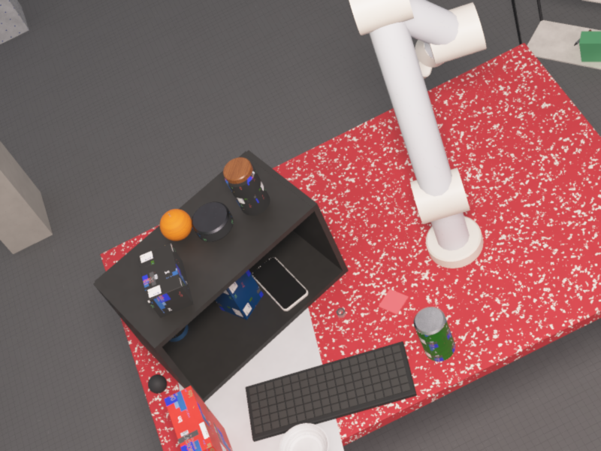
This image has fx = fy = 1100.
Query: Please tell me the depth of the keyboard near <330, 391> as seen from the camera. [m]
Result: approximately 2.32 metres
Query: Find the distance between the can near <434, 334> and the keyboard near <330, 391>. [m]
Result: approximately 0.27 metres
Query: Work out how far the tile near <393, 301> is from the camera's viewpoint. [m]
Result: approximately 2.42 metres
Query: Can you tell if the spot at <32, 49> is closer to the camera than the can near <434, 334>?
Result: no
